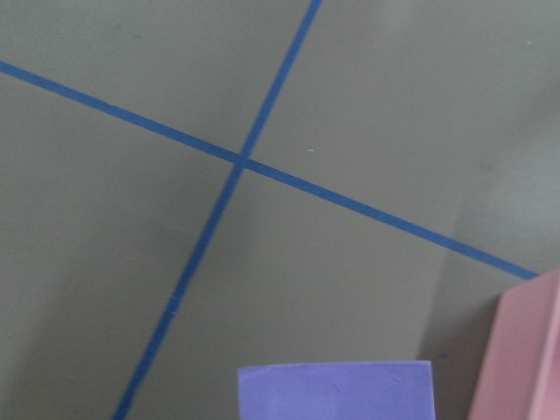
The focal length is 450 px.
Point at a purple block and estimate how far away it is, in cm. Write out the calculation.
Pixel: (322, 415)
Edges: (240, 415), (433, 415)
Size in the image = 433 − 240 = 193 px
Real size ≈ 5.5 cm
Depth = focal length × real size ÷ size in the image = 450 × 5.5 ÷ 193 = 12.8 cm
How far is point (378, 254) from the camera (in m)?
0.416
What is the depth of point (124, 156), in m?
0.411
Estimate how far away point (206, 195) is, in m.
0.411
